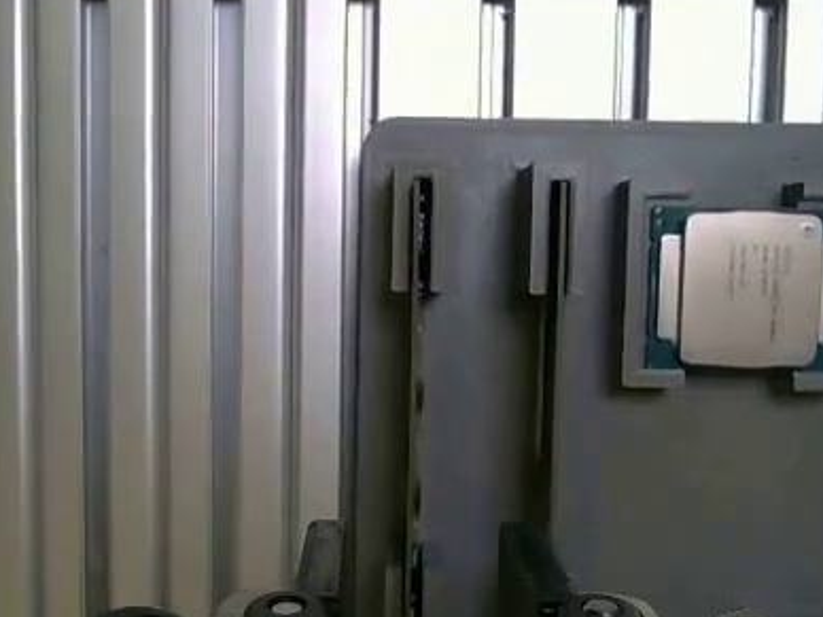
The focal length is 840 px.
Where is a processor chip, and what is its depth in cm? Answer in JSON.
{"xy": [751, 295], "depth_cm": 22.6}
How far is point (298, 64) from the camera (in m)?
0.249
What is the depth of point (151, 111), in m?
0.250
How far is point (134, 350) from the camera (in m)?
0.254
